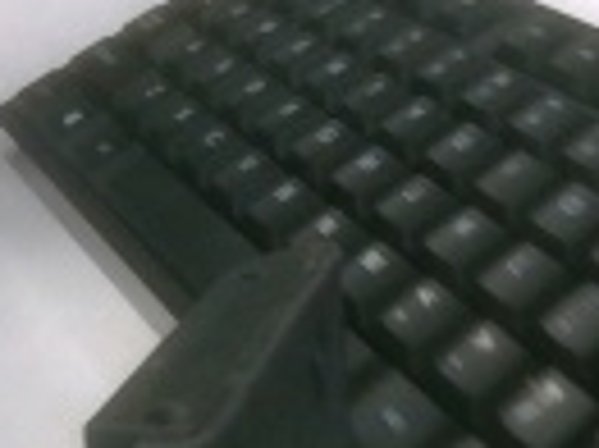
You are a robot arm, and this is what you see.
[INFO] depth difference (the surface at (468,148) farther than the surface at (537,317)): 1.6 in
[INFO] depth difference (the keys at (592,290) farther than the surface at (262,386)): 4.3 in
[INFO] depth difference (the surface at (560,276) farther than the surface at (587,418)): 1.0 in
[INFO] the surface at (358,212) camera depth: 9.3 in
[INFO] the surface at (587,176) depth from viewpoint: 8.4 in
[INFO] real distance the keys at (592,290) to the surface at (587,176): 1.4 in
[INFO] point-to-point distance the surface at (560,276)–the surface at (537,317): 0.4 in
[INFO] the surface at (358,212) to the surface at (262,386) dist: 6.2 in
